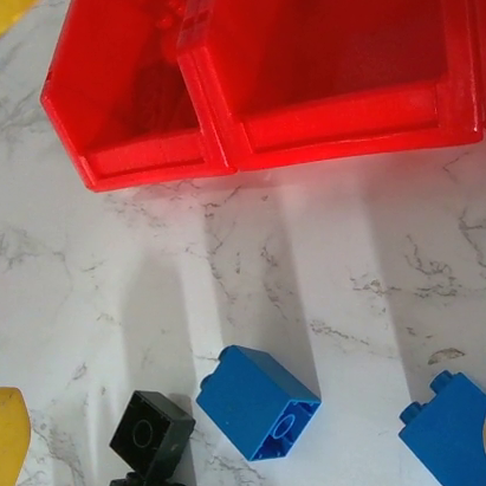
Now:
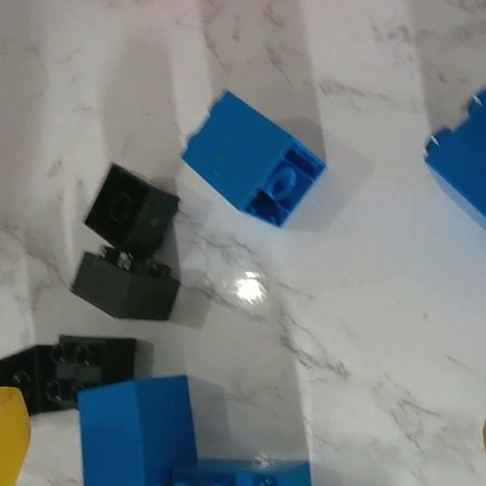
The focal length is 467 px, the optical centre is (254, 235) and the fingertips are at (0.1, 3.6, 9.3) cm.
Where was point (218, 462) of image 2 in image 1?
out of view
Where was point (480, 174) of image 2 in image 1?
[445, 456]
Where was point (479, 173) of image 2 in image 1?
[444, 454]
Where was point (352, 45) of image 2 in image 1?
[336, 292]
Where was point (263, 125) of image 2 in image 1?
[266, 382]
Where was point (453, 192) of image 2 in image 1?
[425, 468]
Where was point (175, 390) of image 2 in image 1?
out of view
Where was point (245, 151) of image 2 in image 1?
[251, 405]
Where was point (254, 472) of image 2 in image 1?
out of view
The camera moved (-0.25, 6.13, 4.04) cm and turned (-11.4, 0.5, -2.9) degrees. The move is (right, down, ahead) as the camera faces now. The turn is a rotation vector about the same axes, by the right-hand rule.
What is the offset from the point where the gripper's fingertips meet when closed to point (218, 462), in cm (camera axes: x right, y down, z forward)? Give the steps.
Same point in image 1: out of view, so can't triangulate
Depth: about 17.6 cm
Right of the camera = (x - centre x) * depth / focal length = (218 - 254) * 17.6 / 467 = -1.4 cm
Down from the camera = (y - centre y) * depth / focal length = (462 - 235) * 17.6 / 467 = 8.6 cm
From the fingertips = (right, down, depth) - fingertips = (-1.4, 8.6, 17.6) - (0.1, 3.6, 9.3) = (-1.5, 5.0, 8.3) cm
Would the fingertips close on that exact spot? no
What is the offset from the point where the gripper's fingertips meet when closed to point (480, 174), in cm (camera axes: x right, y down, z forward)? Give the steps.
Same point in image 1: (445, 456)
Lens distortion: small
Without the rotation = (445, 456) rotated by (11.4, -0.5, 2.9) degrees = (419, 359)
Shift in y = 359 - 174 = 185 px
Pixels from centre = 359 - 235 = 124 px
Depth = (focal length * move down - pixels from centre * move ahead) / shift = (467 * 6.13 - 124 * 4.04) / 185 = (2862.71 - 500.96) / 185 = 2361.75 / 185 = 12.8 cm
Right of the camera = (x - centre x) * depth / focal length = (480 - 254) * 12.8 / 467 = 6.2 cm
Down from the camera = (y - centre y) * depth / focal length = (174 - 235) * 12.8 / 467 = -1.7 cm
From the fingertips = (right, down, depth) - fingertips = (6.2, -1.7, 12.8) - (0.1, 3.6, 9.3) = (6.1, -5.3, 3.5) cm
Would the fingertips close on that exact spot? no
